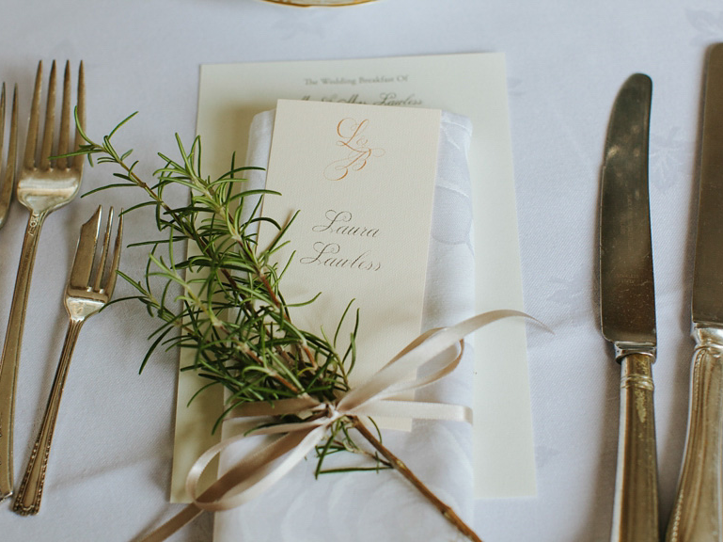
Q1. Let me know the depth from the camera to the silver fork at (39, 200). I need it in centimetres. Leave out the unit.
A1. 38.9

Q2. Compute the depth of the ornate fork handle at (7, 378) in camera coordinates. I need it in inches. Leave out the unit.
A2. 14.0

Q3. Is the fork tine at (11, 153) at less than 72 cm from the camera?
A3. yep

